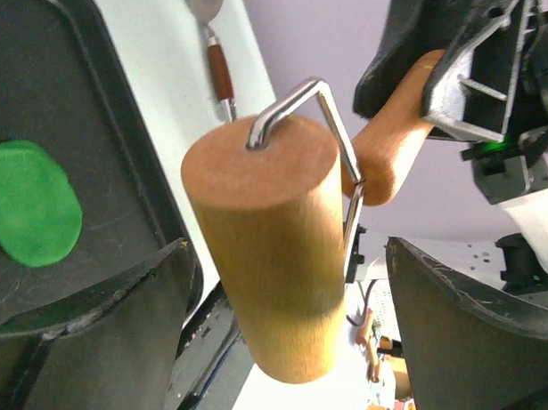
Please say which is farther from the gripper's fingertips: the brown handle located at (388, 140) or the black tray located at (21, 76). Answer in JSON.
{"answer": "black tray"}
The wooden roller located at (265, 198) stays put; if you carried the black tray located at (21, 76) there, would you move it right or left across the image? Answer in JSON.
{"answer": "right"}
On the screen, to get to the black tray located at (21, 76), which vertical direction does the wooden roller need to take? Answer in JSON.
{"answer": "up"}
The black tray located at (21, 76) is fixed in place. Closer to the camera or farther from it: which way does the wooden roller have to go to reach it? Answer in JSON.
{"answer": "farther"}
